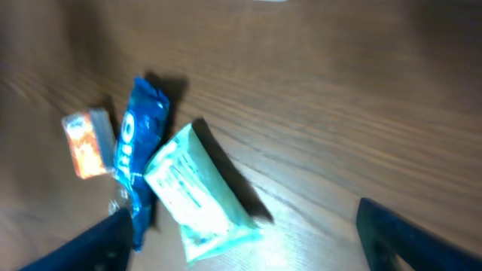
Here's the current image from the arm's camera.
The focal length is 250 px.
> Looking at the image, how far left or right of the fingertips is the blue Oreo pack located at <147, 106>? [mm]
Roughly 90 mm to the left for the blue Oreo pack located at <147, 106>.
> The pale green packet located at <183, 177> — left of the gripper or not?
yes
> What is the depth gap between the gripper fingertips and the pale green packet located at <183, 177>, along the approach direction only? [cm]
About 11.3 cm.
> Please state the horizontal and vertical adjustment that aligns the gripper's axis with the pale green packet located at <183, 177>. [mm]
To center the pale green packet located at <183, 177> on the tool axis, the gripper moves 51 mm to the left and 56 mm down.
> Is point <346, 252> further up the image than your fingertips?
No.
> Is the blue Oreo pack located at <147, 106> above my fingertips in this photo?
Yes.
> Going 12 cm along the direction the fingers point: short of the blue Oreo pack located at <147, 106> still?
yes
